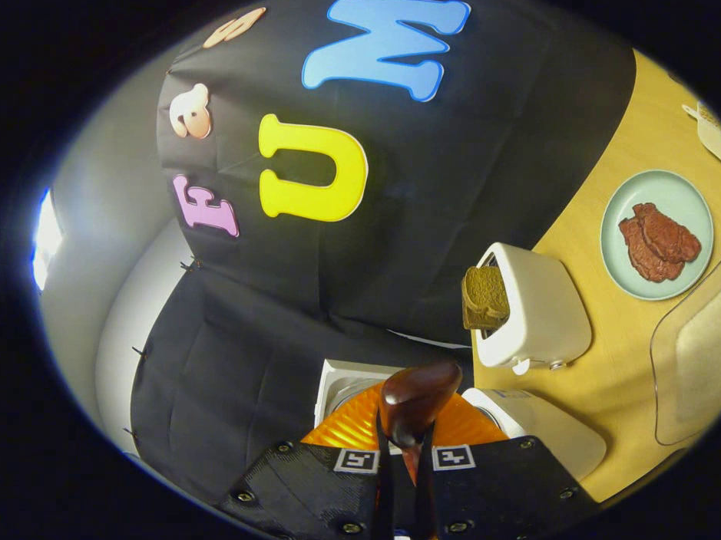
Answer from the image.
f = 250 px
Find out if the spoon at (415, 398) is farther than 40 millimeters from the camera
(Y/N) Y.
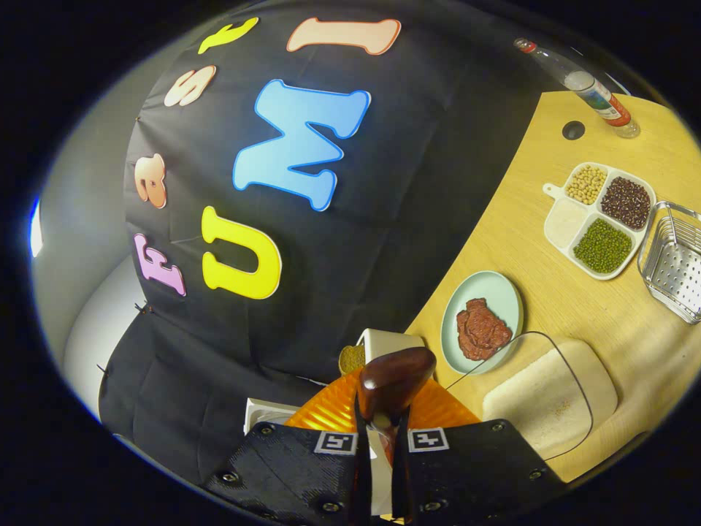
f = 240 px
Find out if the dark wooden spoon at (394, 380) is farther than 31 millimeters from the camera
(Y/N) Y.
